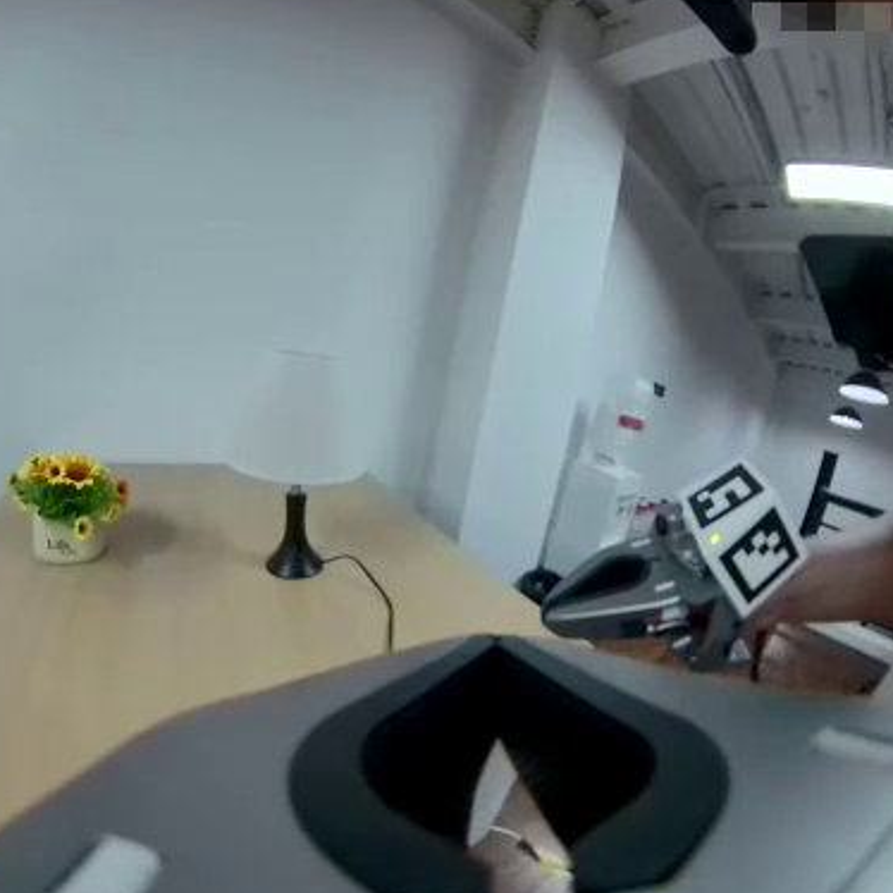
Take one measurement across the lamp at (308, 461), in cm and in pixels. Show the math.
True size ≈ 15.4 cm
Opposite edges: (244, 473), (355, 453)
Apparent size = √((355 − 244)² + (473 − 453)²) = 113 px
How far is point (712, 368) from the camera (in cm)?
305.3
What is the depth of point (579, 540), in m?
1.695
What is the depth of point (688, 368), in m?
2.726
